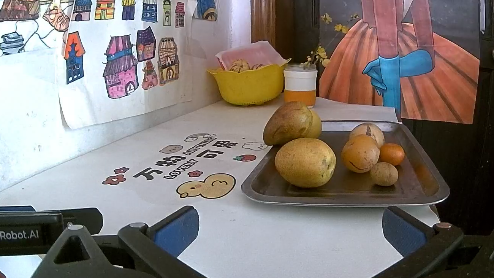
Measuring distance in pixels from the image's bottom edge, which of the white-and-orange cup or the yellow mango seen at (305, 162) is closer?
The yellow mango
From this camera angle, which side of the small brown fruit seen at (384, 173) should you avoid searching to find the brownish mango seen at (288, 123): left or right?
Right
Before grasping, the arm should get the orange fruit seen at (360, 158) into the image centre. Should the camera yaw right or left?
Right
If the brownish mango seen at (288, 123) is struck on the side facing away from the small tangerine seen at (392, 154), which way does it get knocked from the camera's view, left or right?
Right
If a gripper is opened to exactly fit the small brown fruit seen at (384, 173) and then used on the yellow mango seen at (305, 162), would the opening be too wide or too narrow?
Too narrow
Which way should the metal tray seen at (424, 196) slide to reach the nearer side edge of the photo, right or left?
Right
